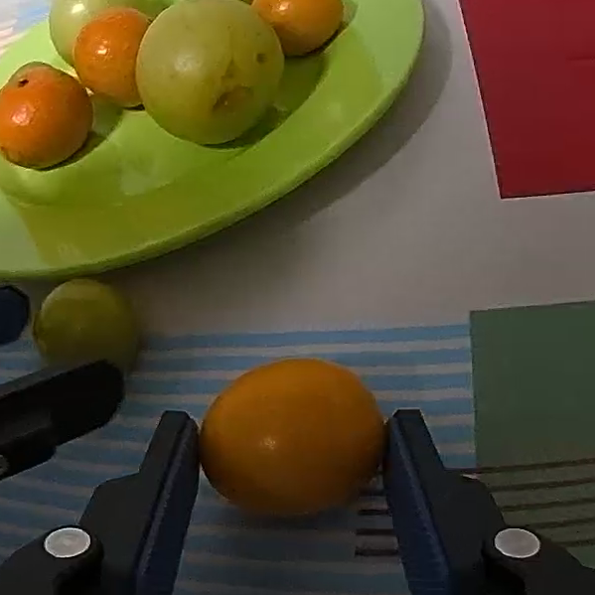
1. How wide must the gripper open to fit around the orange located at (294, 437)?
3.6 cm
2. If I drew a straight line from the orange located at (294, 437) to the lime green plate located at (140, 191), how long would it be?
12.0 cm
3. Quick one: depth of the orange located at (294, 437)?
10.7 cm
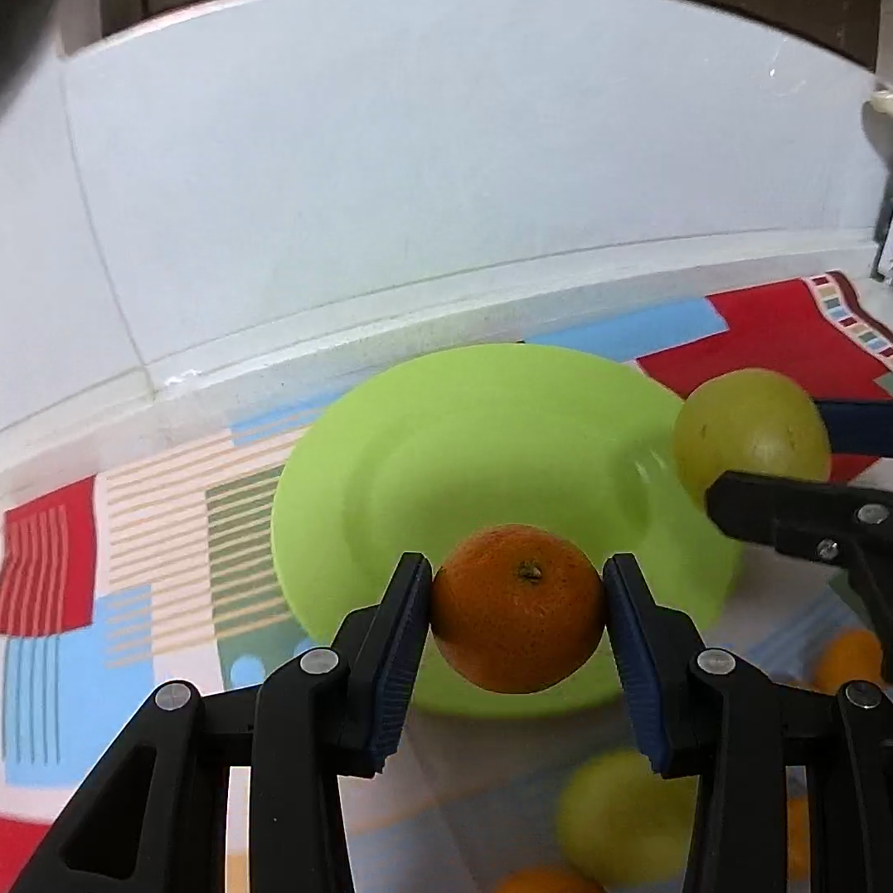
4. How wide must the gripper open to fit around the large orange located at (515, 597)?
3.8 cm
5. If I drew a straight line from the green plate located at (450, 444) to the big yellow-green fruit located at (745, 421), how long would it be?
16.6 cm
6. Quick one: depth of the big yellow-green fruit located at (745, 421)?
13.1 cm
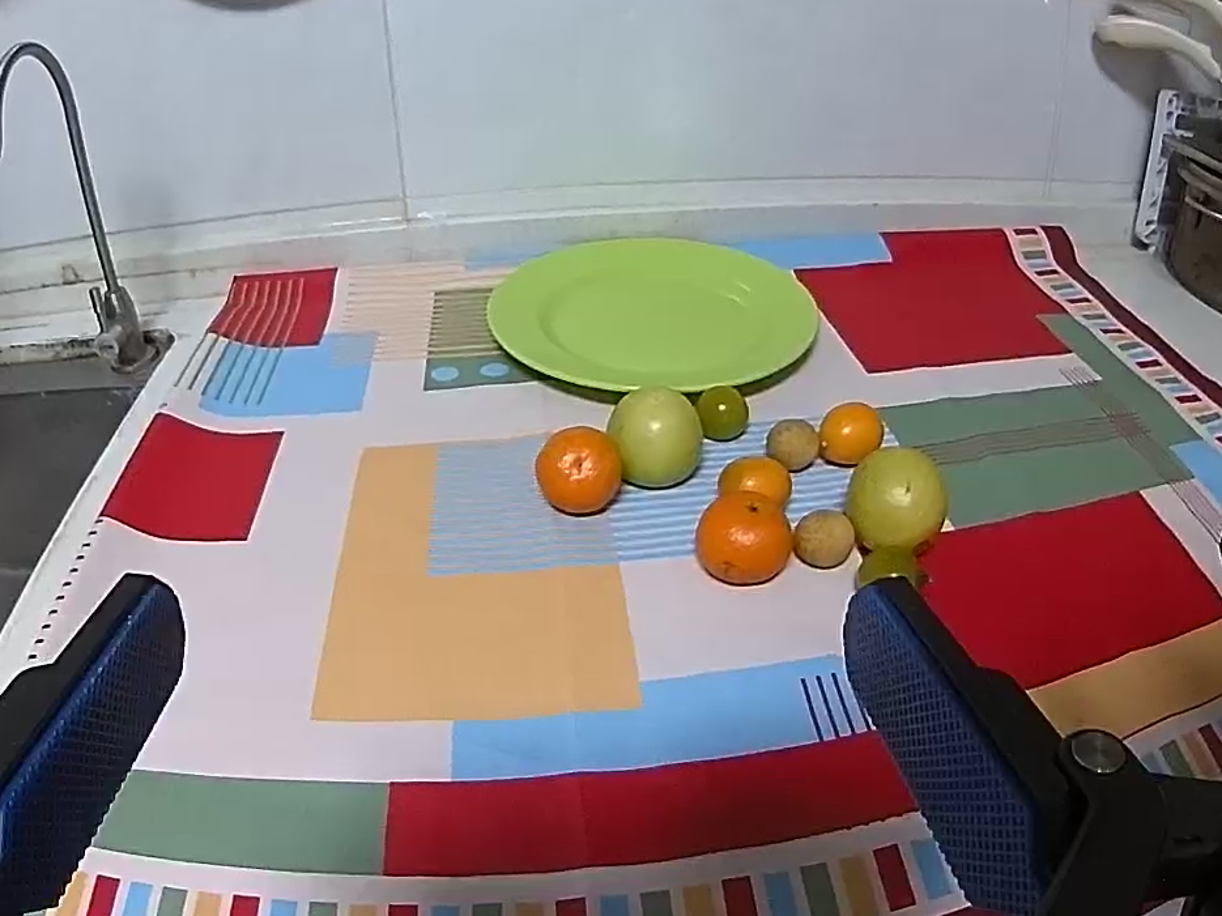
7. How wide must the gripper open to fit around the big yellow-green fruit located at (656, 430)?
4.2 cm
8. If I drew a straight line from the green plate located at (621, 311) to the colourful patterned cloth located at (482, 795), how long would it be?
36.2 cm
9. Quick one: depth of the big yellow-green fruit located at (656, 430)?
37.9 cm
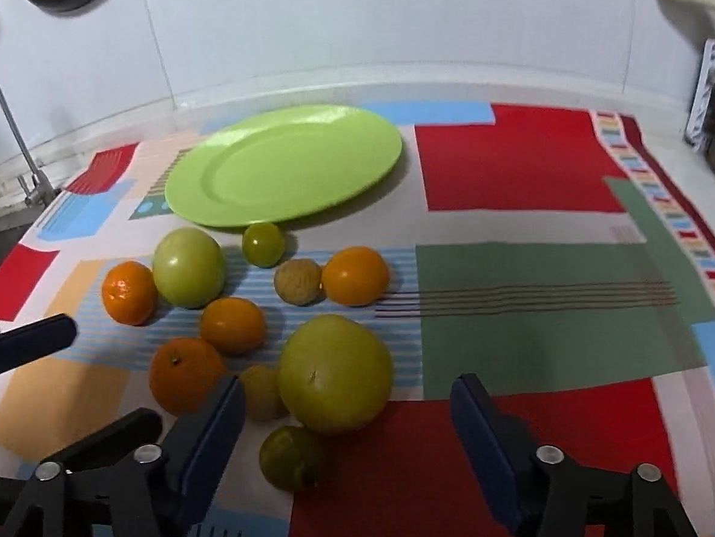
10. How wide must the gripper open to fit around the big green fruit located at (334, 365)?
4.7 cm
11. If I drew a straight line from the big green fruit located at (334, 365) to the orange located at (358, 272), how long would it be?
7.0 cm
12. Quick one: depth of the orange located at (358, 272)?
19.6 cm
